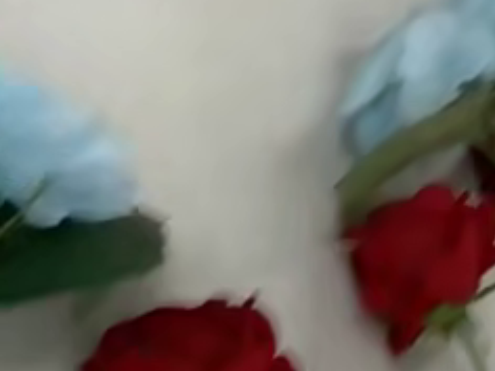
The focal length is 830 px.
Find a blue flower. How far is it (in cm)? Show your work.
Location: (42, 156)
Opposite edges: (23, 211), (79, 111)
Apparent size = √((79 − 23)² + (211 − 111)²) = 115 px
Real size ≈ 4.1 cm
Depth = focal length × real size ÷ apparent size = 830 × 4.1 ÷ 115 = 29.6 cm
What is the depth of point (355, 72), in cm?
51.1
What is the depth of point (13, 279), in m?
0.278
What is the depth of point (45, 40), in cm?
37.6
